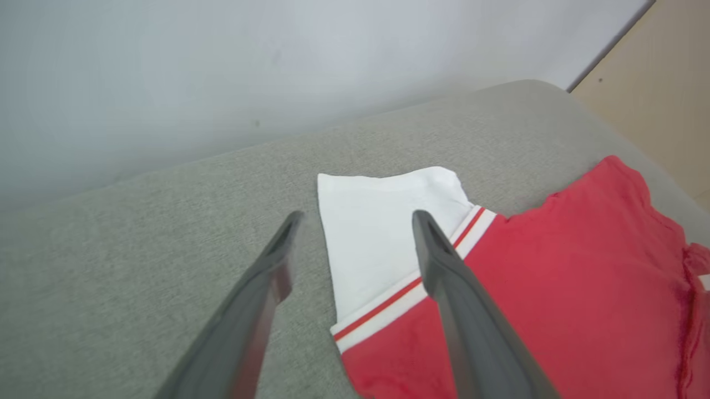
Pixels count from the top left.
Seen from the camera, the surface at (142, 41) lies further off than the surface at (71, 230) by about 9.0 centimetres.
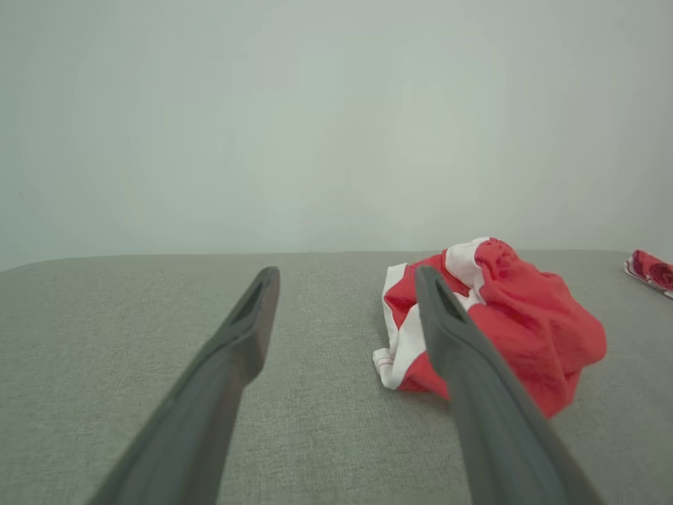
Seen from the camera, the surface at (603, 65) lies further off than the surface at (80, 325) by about 30.9 centimetres.
